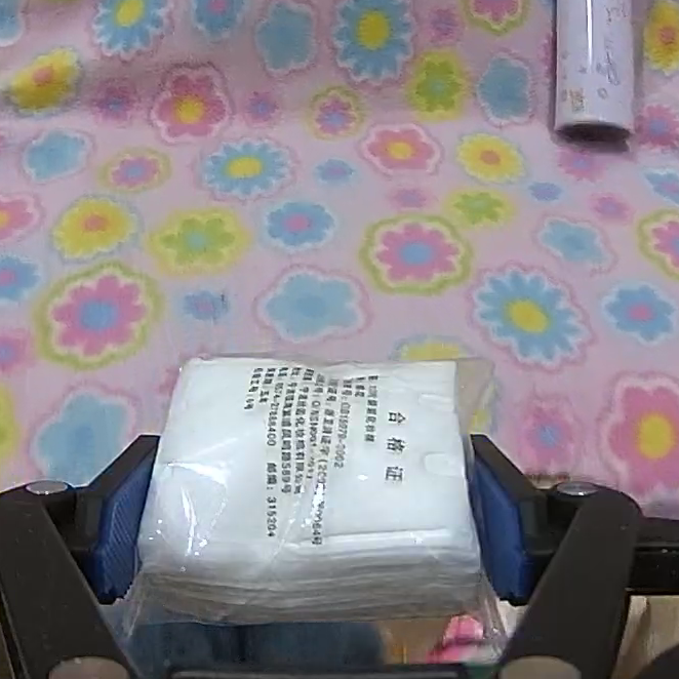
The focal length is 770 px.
Question: If you set aside whichever of the bottle near (593,26) and the white packet near (311,488) is farther from the camera, is the white packet near (311,488) what remains?
Answer: yes

Question: A sideways reach starts at the bottle near (593,26) and ends at the white packet near (311,488). Which image direction is that, right or left?
Answer: left

Question: With sorted(objs, key=lambda o: -o.x), would the bottle near (593,26) appear before or after a detection at the image's centre column?
Answer: before

